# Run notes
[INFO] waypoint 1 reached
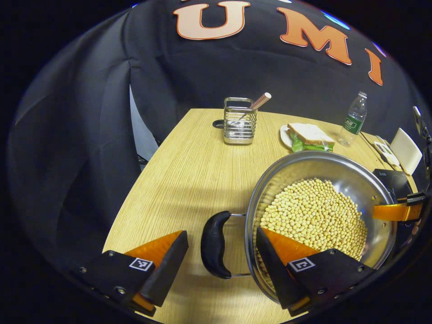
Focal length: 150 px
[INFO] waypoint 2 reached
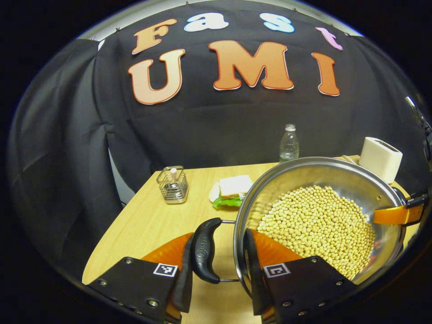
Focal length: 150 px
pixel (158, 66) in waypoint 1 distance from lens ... 48.1 centimeters.
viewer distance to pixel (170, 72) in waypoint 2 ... 51.1 centimeters.
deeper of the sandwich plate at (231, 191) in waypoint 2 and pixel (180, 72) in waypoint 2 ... Pixel (180, 72) in waypoint 2.
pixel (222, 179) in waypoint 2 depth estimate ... 46.7 centimeters.
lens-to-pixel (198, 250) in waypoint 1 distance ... 15.6 centimeters.
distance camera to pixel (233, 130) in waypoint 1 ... 32.9 centimeters.
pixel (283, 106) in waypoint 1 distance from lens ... 55.0 centimeters.
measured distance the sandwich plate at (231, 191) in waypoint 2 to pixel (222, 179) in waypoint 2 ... 8.2 centimeters.
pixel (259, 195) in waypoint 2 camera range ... 17.4 centimeters.
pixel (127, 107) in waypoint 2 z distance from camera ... 62.6 centimeters.
